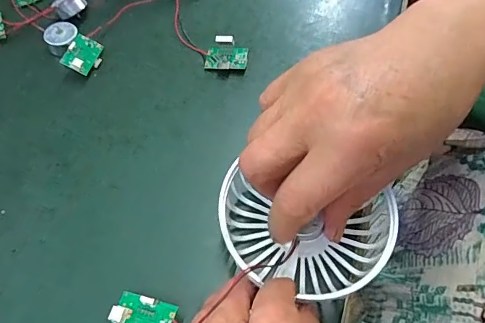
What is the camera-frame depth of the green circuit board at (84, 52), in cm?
30.8
